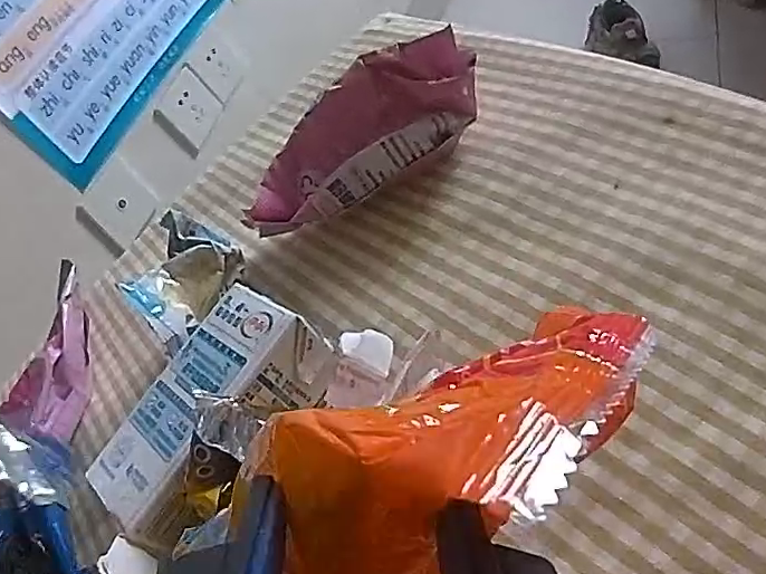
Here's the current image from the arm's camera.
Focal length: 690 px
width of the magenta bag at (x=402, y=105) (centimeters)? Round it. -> 6cm
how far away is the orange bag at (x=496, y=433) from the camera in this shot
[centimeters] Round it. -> 12cm
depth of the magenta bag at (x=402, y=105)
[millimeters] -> 315mm
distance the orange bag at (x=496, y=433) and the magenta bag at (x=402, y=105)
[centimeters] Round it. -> 23cm
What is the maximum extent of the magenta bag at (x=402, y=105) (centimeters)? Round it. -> 12cm
